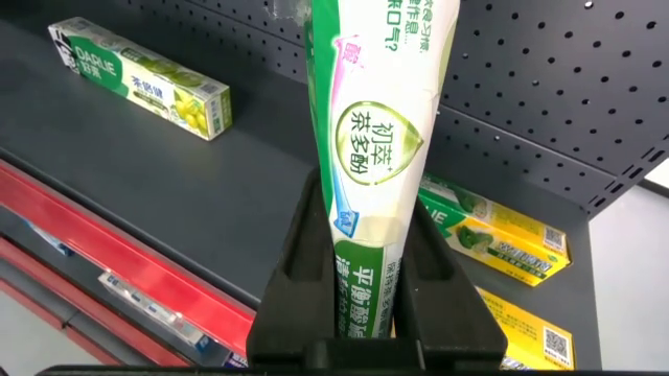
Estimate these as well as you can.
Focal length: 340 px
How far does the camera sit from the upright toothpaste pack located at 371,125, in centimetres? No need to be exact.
About 6 cm from the camera.
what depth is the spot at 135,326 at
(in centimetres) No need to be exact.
Roughly 64 cm.
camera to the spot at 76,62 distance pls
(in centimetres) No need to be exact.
Depth: 41 cm.
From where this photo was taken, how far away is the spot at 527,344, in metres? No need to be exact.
Roughly 0.23 m.
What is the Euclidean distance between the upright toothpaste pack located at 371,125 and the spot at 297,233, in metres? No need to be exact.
My estimate is 0.04 m.
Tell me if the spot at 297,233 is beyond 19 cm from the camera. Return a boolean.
False
